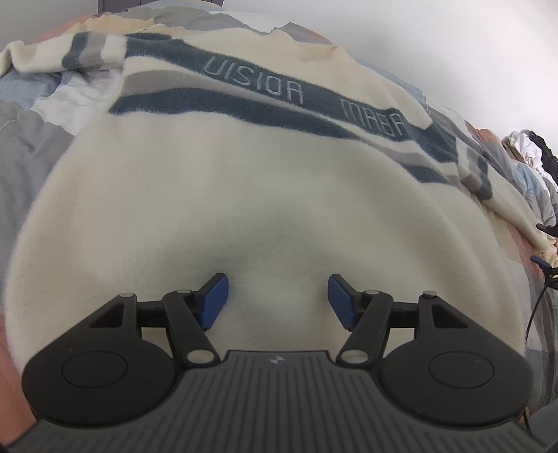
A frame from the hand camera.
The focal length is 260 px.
Figure out whether the surface at column 413, row 128 or the sweater at column 272, row 195 is nearer the camera. Answer in JSON. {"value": "sweater at column 272, row 195"}
How far from the sweater at column 272, row 195 is the surface at column 460, row 218 in mm? Answer in JSON. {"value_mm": 226}
The surface at column 460, row 218 nearer to the lens than the surface at column 431, row 135? Answer in JSON. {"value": true}
